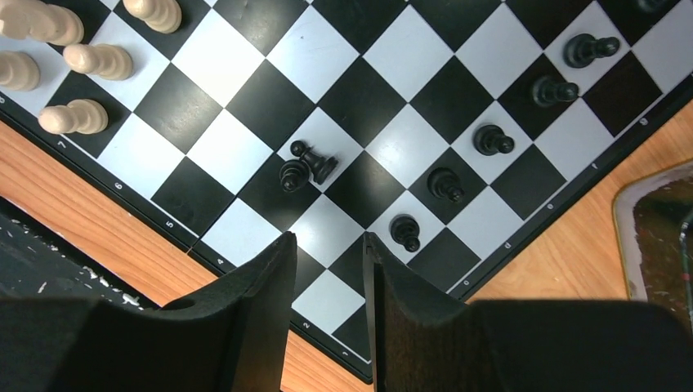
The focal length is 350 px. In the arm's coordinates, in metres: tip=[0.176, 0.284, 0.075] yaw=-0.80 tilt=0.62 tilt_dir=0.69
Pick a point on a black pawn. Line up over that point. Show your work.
Black pawn: pixel (321, 163)
Where the gripper would land: (328, 212)
Gap right in the picture ≈ -0.003 m
Gap up in the picture ≈ 0.028 m
Picture right, in the arm's axes = (cos(yaw), sin(yaw)) = (cos(-0.80), sin(-0.80)) = (0.697, -0.717)
Picture up, in the arm's axes = (-sin(yaw), cos(yaw)) = (0.717, 0.697)
Move = gap right * picture right + gap up * picture up = -0.003 * (0.697, -0.717) + 0.028 * (0.717, 0.697) = (0.018, 0.022) m
Target = tip + move = (0.176, 0.284) + (0.018, 0.022) = (0.194, 0.306) m
Distance to move = sqrt(0.018^2 + 0.022^2) = 0.028 m
Lined up before the move (within 0.02 m)? 0.028 >= 0.02, so no
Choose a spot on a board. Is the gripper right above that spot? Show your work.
Board: pixel (373, 79)
Where the gripper would land: (328, 212)
Gap right in the picture ≈ 0.023 m
Gap up in the picture ≈ 0.068 m
Picture right, in the arm's axes = (cos(yaw), sin(yaw)) = (cos(-0.80), sin(-0.80)) = (0.697, -0.717)
Picture up, in the arm's axes = (-sin(yaw), cos(yaw)) = (0.717, 0.697)
Move = gap right * picture right + gap up * picture up = 0.023 * (0.697, -0.717) + 0.068 * (0.717, 0.697) = (0.065, 0.031) m
Target = tip + move = (0.176, 0.284) + (0.065, 0.031) = (0.241, 0.315) m
Distance to move = sqrt(0.065^2 + 0.031^2) = 0.072 m
Lined up (within 0.02 m)? 0.072 >= 0.02, so no
